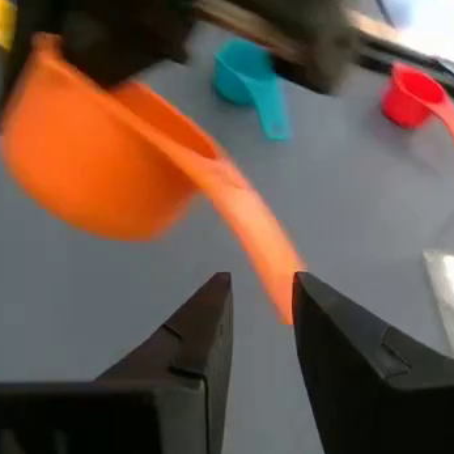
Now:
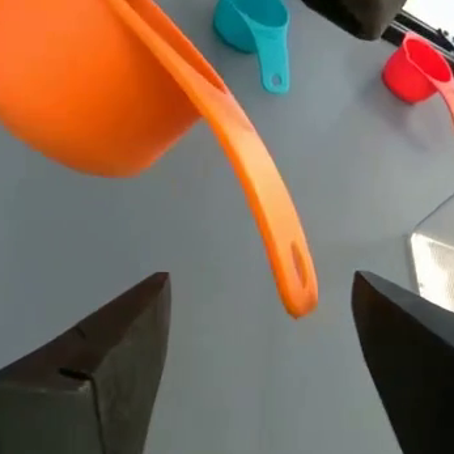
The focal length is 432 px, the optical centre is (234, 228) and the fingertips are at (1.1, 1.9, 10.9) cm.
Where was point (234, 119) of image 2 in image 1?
[229, 184]
